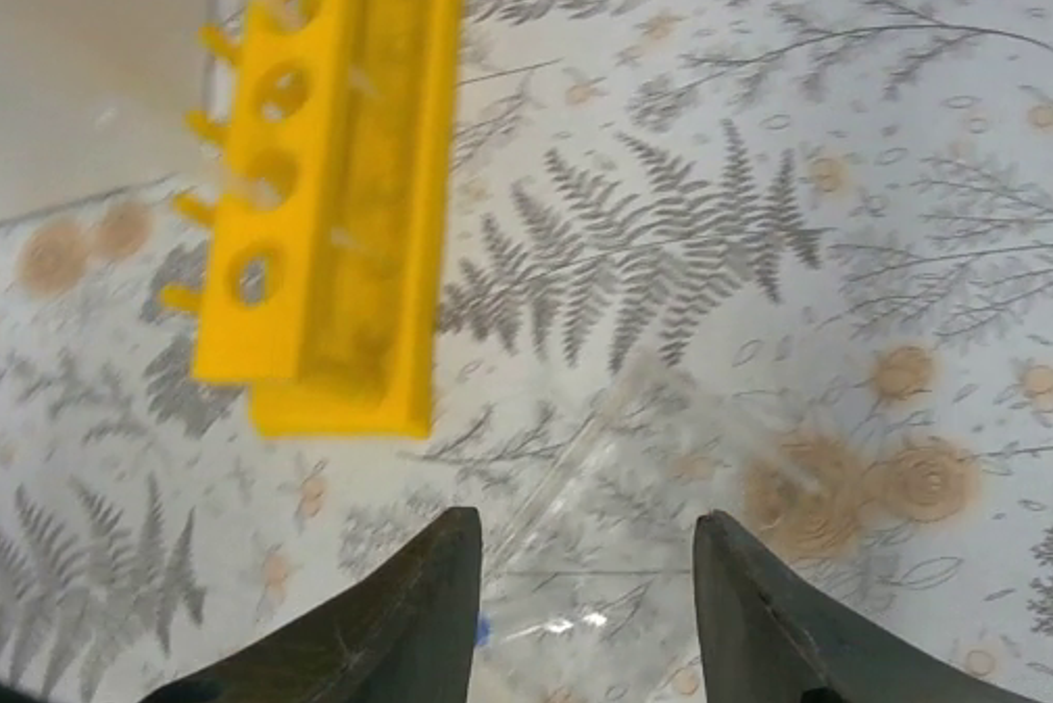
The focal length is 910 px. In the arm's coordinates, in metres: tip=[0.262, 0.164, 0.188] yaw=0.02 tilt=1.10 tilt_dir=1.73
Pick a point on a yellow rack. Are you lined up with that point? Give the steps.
Yellow rack: pixel (326, 182)
Going straight down, the gripper lands at: (729, 572)
Error right in the picture ≈ -0.114 m
Error up in the picture ≈ 0.123 m
Picture right, in the arm's axes = (cos(yaw), sin(yaw)) = (cos(0.02), sin(0.02)) = (1.000, 0.020)
Picture up, in the arm's axes = (-sin(yaw), cos(yaw)) = (-0.020, 1.000)
Move = error right * picture right + error up * picture up = -0.114 * (1.000, 0.020) + 0.123 * (-0.020, 1.000) = (-0.116, 0.121) m
New position = tip + move = (0.262, 0.164) + (-0.116, 0.121) = (0.146, 0.285) m
Distance to move = sqrt((-0.116)^2 + 0.121^2) = 0.168 m
Lined up (within 0.02 m)? 0.168 >= 0.02, so no
